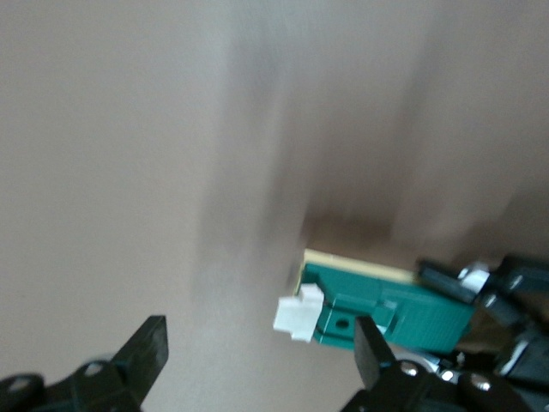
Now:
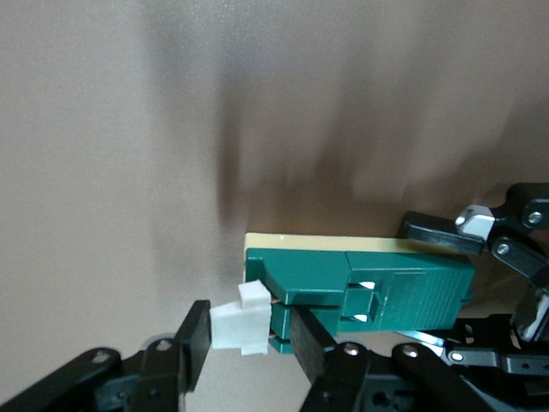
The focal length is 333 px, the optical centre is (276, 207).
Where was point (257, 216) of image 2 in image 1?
[316, 239]
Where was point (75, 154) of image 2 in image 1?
[199, 170]
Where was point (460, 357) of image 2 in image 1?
[450, 376]
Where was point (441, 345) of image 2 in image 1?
[437, 363]
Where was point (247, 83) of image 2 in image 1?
[332, 146]
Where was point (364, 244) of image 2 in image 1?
[392, 275]
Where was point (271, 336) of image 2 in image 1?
[316, 328]
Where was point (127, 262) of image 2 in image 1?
[211, 254]
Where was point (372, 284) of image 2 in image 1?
[394, 306]
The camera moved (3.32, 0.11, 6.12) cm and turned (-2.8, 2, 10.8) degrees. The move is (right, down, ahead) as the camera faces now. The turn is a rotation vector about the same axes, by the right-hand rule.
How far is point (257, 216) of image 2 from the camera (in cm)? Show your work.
Same point in image 1: (316, 239)
Lens distortion: small
Corrected for the turn = (316, 239) rotated by (2.8, -2, -10.8) degrees = (308, 216)
Disparity in x = 308 − 257 = 51 px
Pixels from centre = 308 − 276 = 32 px
Depth = (focal length × move right − pixels from centre × move ahead) / disparity = (333 × 3.32 − 32 × 6.12) / 51 = (1105.56 − 195.84) / 51 = 909.72 / 51 = 17.8 cm
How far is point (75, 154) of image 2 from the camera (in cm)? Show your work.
Same point in image 1: (199, 170)
Lens distortion: small
Corrected for the turn = (199, 170) rotated by (2.8, -2, -10.8) degrees = (179, 170)
Disparity in x = 179 − 75 = 104 px
Pixels from centre = 179 − 276 = -97 px
Depth = (focal length × move right − pixels from centre × move ahead) / disparity = (333 × 3.32 − (-97) × 6.12) / 104 = (1105.56 − (-593.64)) / 104 = 1699.2 / 104 = 16.3 cm
